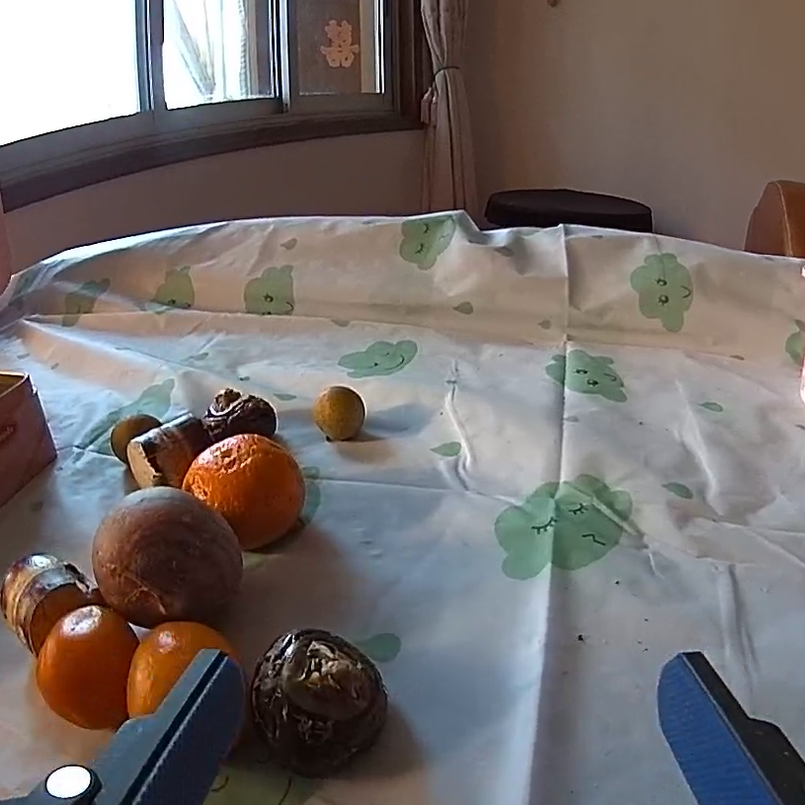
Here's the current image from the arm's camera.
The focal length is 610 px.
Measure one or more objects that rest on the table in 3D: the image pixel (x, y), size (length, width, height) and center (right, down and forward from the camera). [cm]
dried shiitake mushroom: [317, 701]; [3.2, 3.2, 2.4]; [-2.4, 7.8, 14.0] cm

